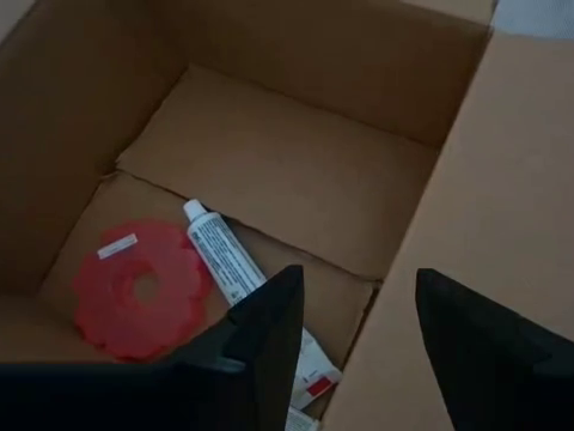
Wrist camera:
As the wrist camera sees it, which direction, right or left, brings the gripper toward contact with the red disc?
left

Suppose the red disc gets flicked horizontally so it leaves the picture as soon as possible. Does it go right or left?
left

